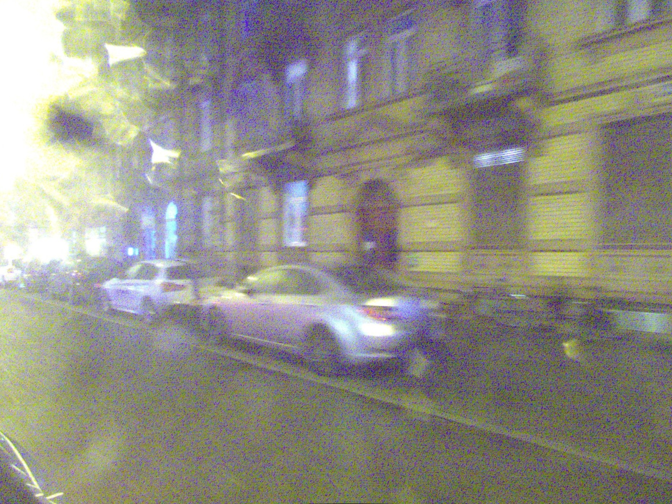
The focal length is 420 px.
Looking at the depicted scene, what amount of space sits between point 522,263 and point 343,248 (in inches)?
188

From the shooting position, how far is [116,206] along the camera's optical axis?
23.1m

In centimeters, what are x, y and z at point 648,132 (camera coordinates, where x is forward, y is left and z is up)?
(692, -533, 197)

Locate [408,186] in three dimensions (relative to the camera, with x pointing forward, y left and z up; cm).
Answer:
(1011, -175, 154)

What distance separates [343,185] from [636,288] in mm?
7141

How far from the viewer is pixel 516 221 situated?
846 cm

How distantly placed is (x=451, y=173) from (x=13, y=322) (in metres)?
10.4

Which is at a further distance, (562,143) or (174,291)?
(174,291)

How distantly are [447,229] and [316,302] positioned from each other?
16.0 ft

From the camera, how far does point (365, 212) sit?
37.5 feet

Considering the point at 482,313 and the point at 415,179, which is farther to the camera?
the point at 415,179

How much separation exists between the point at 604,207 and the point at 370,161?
5529mm

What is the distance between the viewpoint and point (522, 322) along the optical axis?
7.99m

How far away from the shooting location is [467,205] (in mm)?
9063

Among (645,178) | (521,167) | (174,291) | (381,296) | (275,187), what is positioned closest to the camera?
(381,296)

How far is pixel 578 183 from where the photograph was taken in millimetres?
7496

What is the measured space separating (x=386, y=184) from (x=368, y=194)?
3.00 ft

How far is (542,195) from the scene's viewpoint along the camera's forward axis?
26.2 ft

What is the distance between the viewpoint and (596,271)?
7325 millimetres

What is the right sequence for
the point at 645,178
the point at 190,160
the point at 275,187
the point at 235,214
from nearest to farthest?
the point at 645,178
the point at 275,187
the point at 235,214
the point at 190,160

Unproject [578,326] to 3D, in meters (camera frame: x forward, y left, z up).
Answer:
(7.43, -4.41, -1.31)

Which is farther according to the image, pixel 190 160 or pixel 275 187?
pixel 190 160

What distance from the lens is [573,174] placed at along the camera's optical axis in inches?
299
